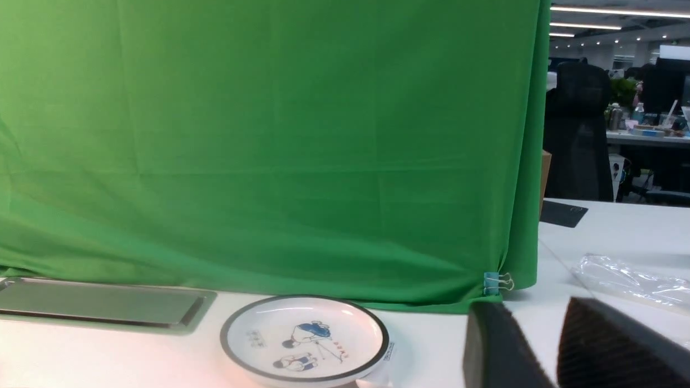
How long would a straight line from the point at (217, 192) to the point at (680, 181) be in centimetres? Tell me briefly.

roughly 403.0 cm

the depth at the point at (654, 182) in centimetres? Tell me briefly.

About 380.9 cm from the camera.

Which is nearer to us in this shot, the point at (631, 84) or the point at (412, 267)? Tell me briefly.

the point at (412, 267)

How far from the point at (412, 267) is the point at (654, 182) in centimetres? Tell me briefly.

Just about 384.2 cm.

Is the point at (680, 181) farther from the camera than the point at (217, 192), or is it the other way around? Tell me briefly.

The point at (680, 181), I'd say.

